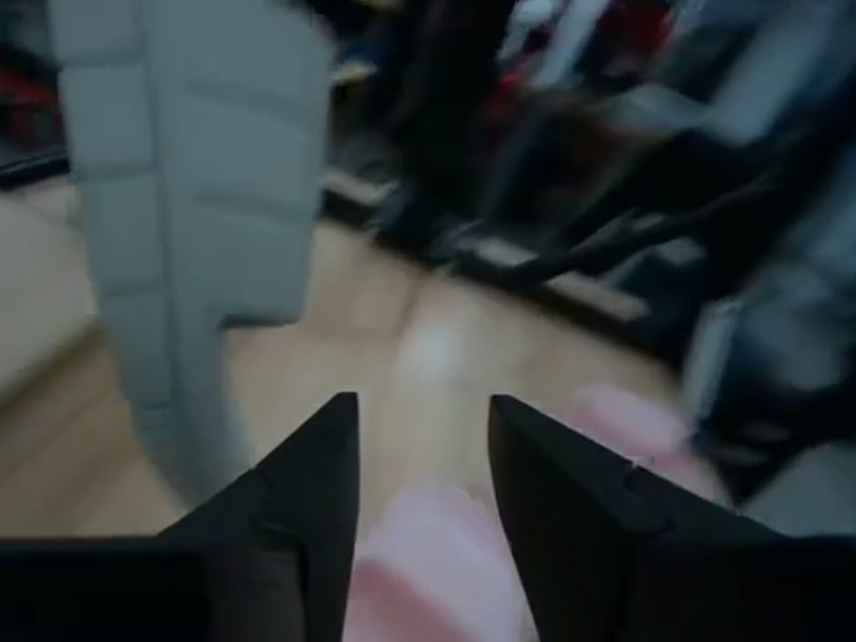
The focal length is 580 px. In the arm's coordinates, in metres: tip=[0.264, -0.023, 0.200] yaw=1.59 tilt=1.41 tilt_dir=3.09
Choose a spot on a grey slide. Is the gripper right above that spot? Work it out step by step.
Grey slide: pixel (197, 74)
Going straight down, the gripper lands: below the image
Error right in the image ≈ -0.066 m
Error up in the image ≈ 0.055 m
Image right, in the arm's axes = (cos(yaw), sin(yaw)) = (cos(1.59), sin(1.59)) = (-0.019, 1.000)
Image up, in the arm's axes = (-sin(yaw), cos(yaw)) = (-1.000, -0.019)
Move = error right × image right + error up × image up = -0.066 × (-0.019, 1.000) + 0.055 × (-1.000, -0.019) = (-0.054, -0.067) m
New position = tip + move = (0.264, -0.023) + (-0.054, -0.067) = (0.210, -0.090) m
Length of the move = √((-0.054)² + (-0.067)²) = 0.086 m
Lined up (within 0.02 m)? 0.086 ≥ 0.02, so no
